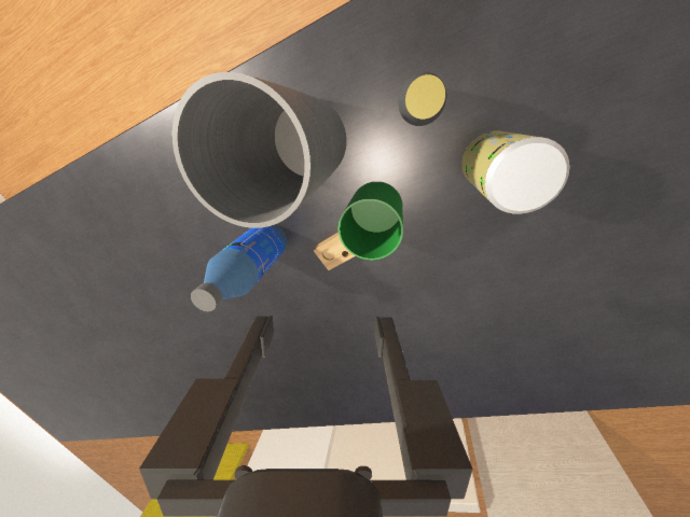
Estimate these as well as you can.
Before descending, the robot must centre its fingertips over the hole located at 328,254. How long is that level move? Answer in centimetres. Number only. 9
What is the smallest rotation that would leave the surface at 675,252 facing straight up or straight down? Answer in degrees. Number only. 0
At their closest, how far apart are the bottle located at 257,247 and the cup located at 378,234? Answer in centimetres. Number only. 12
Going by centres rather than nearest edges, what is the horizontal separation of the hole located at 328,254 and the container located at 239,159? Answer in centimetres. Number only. 16
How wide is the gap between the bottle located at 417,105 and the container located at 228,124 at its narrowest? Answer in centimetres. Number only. 7
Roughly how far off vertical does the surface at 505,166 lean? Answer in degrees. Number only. 89
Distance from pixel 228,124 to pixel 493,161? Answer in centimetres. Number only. 25
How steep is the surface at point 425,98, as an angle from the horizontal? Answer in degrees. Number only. 0
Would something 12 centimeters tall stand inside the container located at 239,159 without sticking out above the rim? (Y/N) Y
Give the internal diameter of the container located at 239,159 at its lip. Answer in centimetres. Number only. 10
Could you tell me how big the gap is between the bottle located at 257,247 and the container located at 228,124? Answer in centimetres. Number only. 8
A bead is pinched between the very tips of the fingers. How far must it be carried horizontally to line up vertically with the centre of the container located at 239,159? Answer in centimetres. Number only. 12
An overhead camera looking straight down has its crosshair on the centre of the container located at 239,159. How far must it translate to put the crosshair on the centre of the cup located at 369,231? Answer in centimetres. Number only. 13
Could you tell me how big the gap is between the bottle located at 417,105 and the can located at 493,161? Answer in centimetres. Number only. 6
